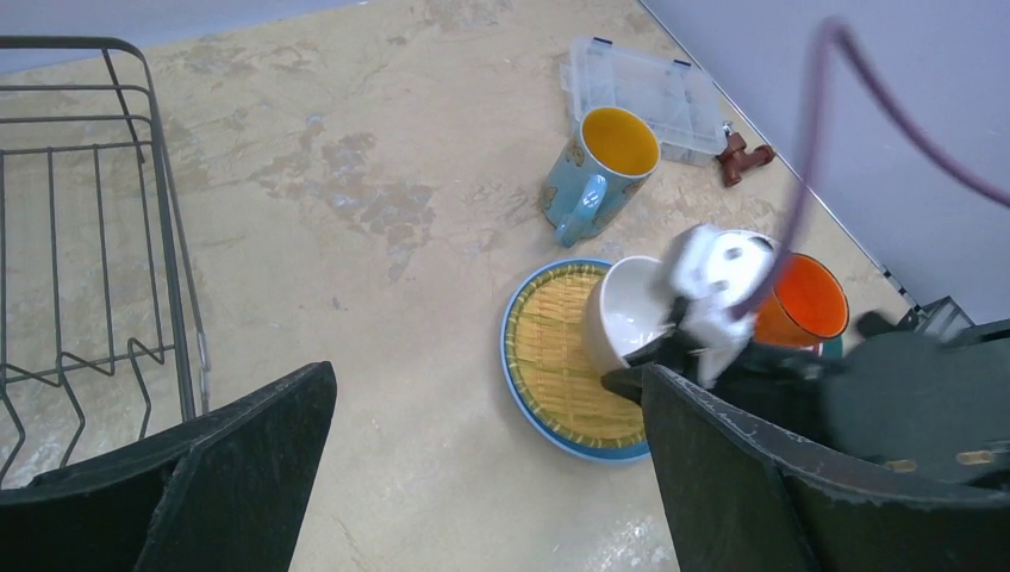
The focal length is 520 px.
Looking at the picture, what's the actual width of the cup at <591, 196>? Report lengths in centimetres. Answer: 7.9 centimetres.
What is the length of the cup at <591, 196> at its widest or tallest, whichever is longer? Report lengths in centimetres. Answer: 13.4 centimetres.
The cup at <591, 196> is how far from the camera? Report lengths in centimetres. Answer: 46.1 centimetres.
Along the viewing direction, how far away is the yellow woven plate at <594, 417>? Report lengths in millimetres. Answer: 460 millimetres.
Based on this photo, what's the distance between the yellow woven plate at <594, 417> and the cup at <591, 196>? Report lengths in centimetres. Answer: 19.8 centimetres.
